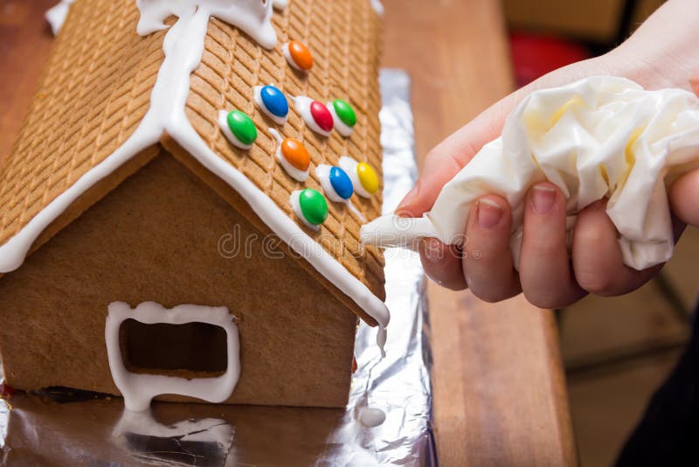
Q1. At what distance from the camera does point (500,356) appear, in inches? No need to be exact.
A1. 19 in

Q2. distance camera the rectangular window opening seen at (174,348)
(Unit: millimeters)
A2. 451 mm

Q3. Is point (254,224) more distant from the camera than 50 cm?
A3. no

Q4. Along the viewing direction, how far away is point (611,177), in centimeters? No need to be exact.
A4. 38 cm

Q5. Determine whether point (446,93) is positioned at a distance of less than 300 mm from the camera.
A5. no

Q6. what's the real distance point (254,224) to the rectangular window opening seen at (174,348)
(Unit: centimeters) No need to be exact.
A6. 8 cm

